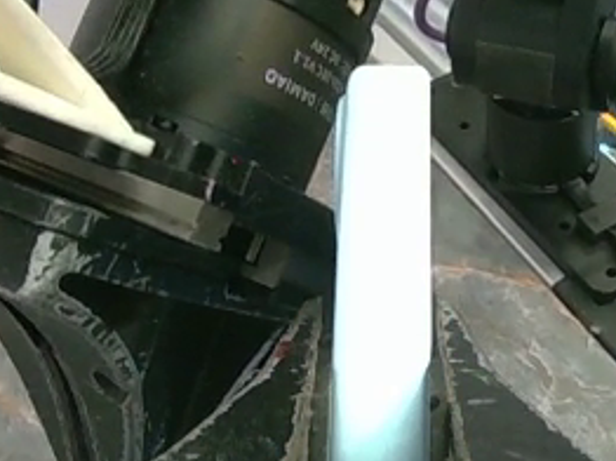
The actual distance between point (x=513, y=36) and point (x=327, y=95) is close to 10.4 inches.
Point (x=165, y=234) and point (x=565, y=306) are 14.2 inches apart.
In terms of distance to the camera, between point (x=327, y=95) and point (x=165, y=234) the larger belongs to point (x=327, y=95).
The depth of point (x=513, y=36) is 16.9 inches.
